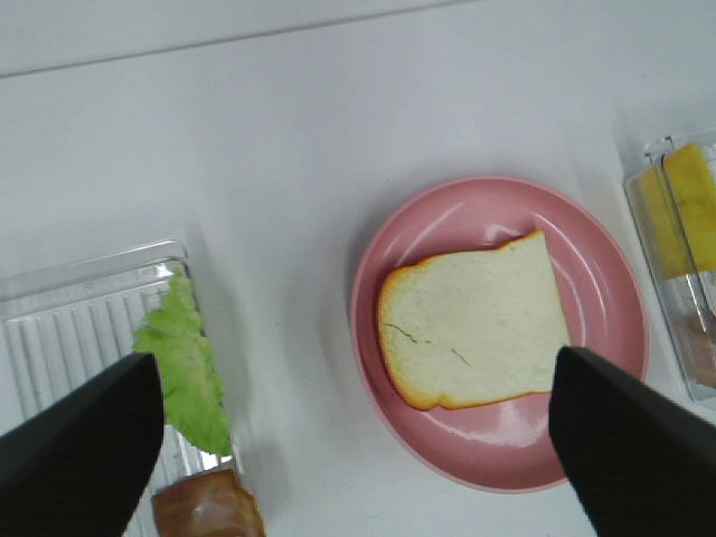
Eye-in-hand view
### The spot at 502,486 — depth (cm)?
About 35.8 cm.

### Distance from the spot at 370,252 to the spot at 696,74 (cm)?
approx 32.1 cm

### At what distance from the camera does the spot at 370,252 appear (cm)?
I'd estimate 36.6 cm.

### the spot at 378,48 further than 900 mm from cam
nope

